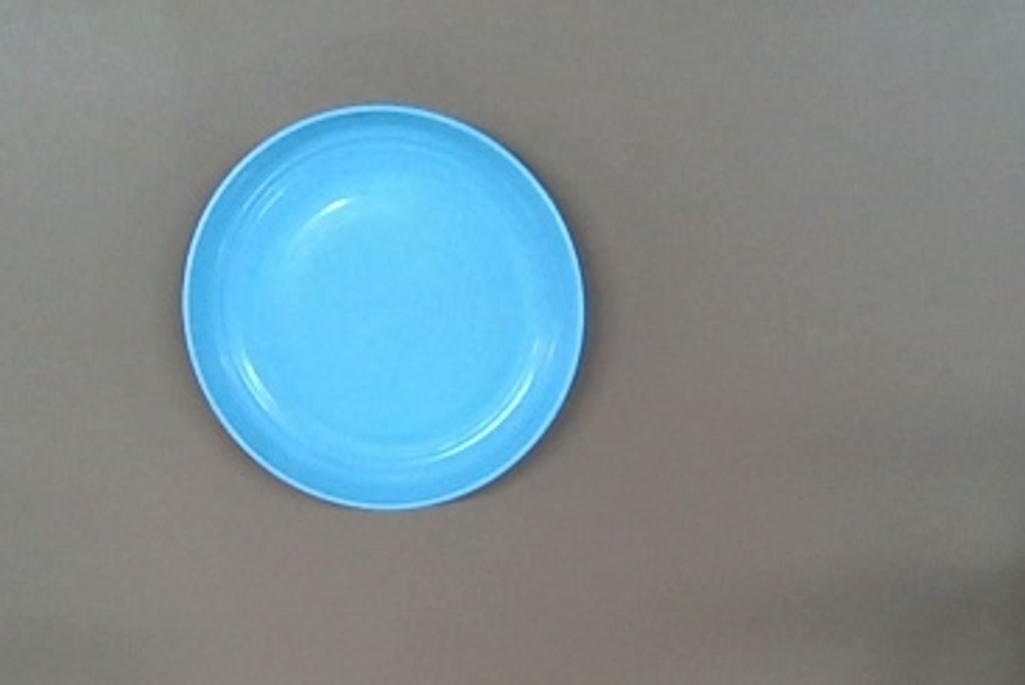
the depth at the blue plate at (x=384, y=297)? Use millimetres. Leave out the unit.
548
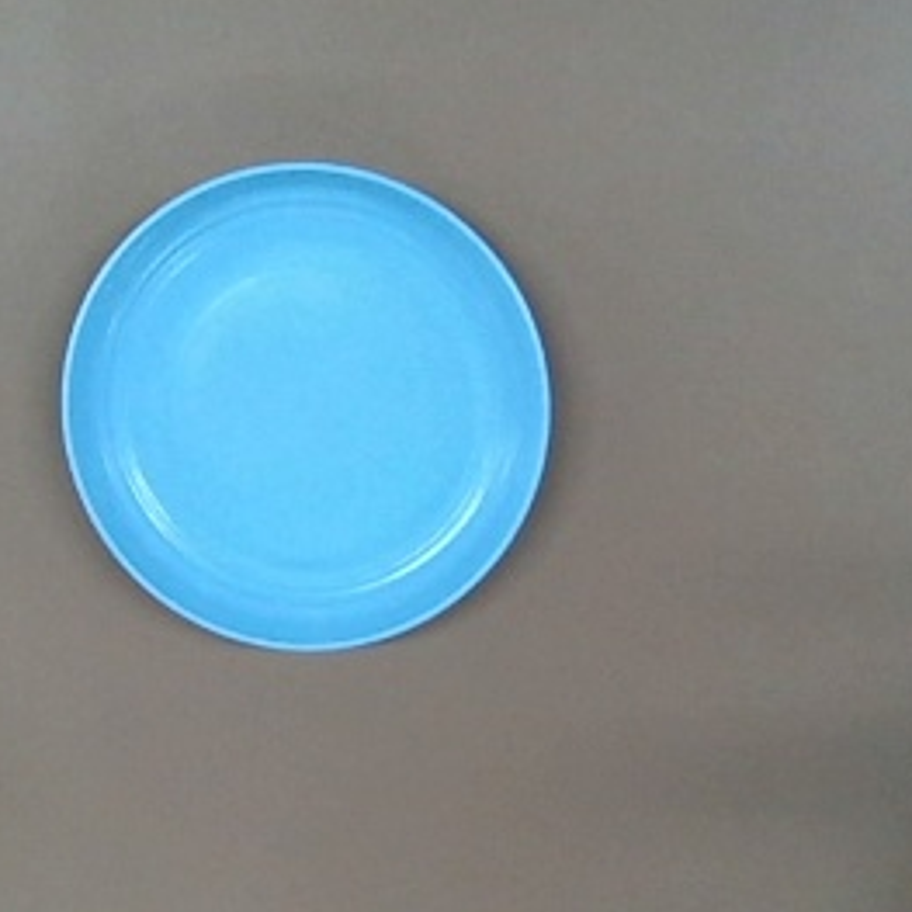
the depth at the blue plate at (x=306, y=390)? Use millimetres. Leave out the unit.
559
